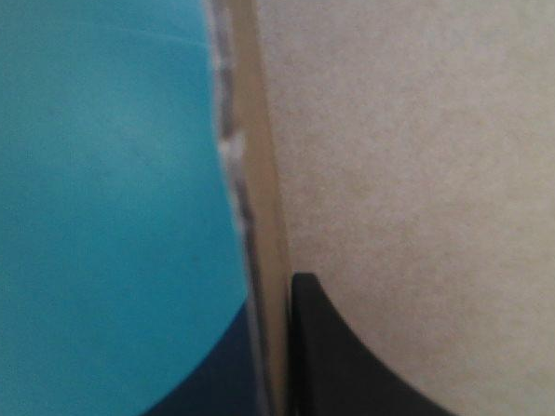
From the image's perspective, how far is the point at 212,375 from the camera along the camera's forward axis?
7.5 cm

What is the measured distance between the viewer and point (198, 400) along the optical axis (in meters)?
0.067

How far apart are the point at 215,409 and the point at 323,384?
17mm

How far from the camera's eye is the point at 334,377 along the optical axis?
0.073 metres

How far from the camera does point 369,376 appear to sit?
7.4cm

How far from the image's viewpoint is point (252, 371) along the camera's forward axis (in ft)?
0.250

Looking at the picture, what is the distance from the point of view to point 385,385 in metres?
0.071

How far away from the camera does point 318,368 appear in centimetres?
7.7

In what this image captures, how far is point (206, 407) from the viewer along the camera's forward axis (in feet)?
0.214

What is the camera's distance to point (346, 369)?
76 millimetres

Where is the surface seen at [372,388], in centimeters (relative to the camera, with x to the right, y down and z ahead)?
(1.4, 2.7, 7.0)

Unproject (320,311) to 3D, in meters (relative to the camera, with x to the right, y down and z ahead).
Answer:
(0.009, 0.021, 0.096)

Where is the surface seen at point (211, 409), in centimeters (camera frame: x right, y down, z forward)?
(-0.9, 2.8, 6.5)
